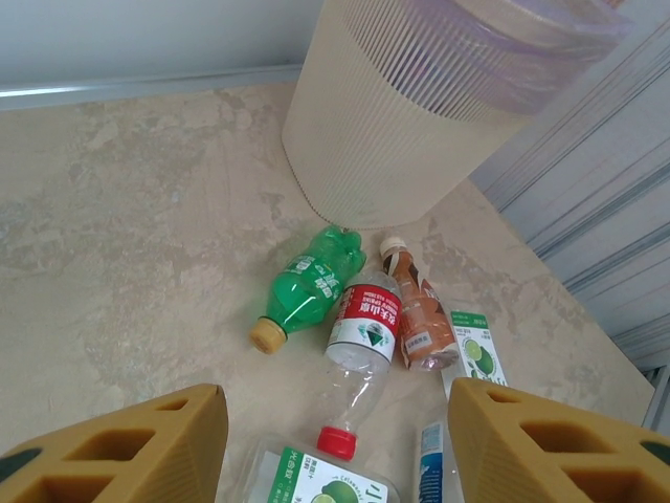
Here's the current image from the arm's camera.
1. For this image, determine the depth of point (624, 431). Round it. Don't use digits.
seven centimetres
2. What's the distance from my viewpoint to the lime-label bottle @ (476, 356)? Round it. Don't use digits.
forty-four centimetres
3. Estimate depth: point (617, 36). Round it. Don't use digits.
thirty-five centimetres
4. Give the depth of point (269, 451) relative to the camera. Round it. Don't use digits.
thirty-one centimetres
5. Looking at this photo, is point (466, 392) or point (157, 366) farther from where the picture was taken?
point (157, 366)
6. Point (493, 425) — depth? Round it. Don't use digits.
seven centimetres
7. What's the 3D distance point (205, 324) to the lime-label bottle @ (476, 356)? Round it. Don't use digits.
twenty-nine centimetres
